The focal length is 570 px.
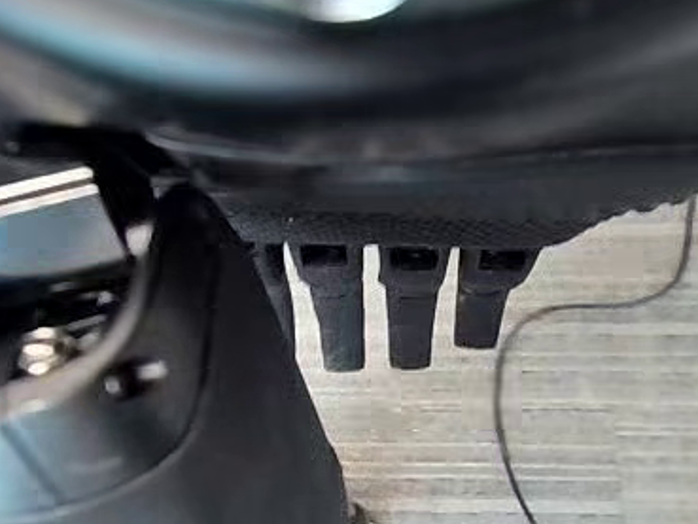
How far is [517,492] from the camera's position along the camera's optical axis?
24.30 inches

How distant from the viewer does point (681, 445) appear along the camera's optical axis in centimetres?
58.7

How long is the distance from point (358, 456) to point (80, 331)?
651 millimetres

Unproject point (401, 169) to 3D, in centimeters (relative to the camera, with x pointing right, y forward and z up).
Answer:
(0.6, 6.6, 1.1)

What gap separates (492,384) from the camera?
2.131 feet

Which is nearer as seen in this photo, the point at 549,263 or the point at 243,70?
the point at 243,70

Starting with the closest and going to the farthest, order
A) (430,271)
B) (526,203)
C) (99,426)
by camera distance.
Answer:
1. (99,426)
2. (526,203)
3. (430,271)

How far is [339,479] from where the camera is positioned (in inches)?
3.55

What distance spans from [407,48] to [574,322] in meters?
0.643

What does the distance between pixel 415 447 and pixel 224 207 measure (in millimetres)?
626

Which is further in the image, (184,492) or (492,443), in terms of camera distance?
(492,443)

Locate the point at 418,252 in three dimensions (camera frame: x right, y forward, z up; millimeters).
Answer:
(17, 133, 2)

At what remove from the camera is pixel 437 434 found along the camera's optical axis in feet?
2.139

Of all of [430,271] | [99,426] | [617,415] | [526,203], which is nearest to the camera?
[99,426]

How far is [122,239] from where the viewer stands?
58mm

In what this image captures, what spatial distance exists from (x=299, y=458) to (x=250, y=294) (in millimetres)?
23

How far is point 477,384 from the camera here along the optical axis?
65.3cm

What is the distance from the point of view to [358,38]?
53 millimetres

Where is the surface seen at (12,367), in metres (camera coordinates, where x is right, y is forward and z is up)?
(-0.031, 0.056, -0.010)

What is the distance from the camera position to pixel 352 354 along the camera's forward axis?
0.169 m

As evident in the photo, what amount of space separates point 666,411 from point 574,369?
10.9cm

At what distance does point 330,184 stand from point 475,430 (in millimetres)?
627

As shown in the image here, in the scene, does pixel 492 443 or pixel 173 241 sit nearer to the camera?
pixel 173 241
